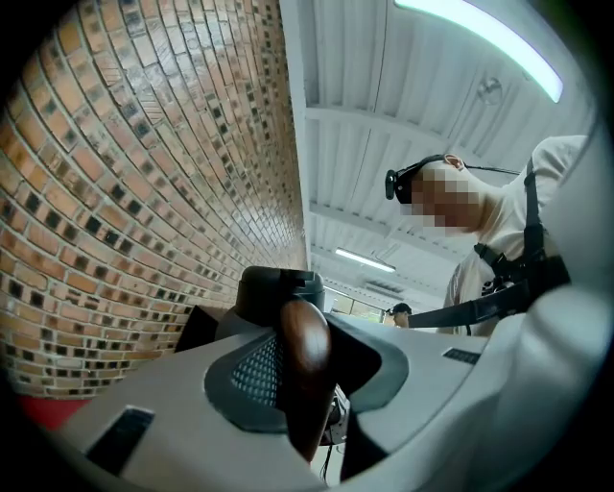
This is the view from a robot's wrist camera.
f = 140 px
point (349, 260) distance from lens (metres) = 3.89
point (399, 263) depth (metres) = 3.07
point (393, 278) vs point (302, 254) farther = point (393, 278)
distance from camera to point (179, 205) (metres) = 0.48
less depth (point (259, 198) vs point (290, 198)) = point (259, 198)
est. distance point (179, 205) to point (302, 254) (metres) = 2.64
